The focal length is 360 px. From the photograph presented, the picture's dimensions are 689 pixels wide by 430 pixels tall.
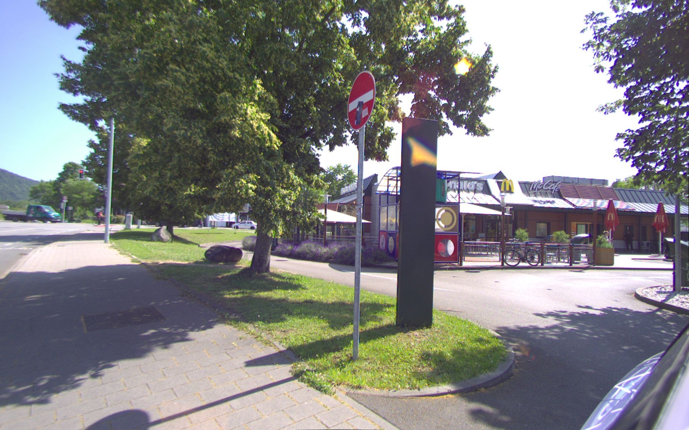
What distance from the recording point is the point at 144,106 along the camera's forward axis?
4.93 m

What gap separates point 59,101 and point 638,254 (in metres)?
33.7

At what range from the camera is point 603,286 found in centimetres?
1078

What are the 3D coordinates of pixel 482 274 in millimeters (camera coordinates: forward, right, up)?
(12811, 5126, -2203)

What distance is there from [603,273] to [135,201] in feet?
79.6

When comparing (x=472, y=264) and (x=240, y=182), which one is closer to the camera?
(x=240, y=182)

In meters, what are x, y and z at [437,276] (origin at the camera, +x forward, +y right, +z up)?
(12.19, 3.35, -2.15)

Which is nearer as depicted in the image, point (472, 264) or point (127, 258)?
point (127, 258)

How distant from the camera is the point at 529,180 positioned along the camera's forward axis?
2819cm

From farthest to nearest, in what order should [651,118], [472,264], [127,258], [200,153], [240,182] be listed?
1. [472,264]
2. [127,258]
3. [651,118]
4. [200,153]
5. [240,182]

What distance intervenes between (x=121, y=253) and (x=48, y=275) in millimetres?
4351

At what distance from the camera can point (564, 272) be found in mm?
13834

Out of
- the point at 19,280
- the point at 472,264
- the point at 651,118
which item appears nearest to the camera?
the point at 19,280

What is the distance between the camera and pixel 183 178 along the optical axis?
4.56 m

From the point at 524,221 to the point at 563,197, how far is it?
12.3 feet

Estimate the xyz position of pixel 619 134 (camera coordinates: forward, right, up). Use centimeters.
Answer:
(892, 700, 185)

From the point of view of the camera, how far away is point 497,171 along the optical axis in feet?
93.5

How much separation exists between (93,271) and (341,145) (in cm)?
667

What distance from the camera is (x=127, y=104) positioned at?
4951 mm

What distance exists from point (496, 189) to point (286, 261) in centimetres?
1862

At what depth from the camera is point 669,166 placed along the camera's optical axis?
8.81 metres

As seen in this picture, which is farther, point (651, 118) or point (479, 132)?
point (651, 118)

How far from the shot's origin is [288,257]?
1832 cm
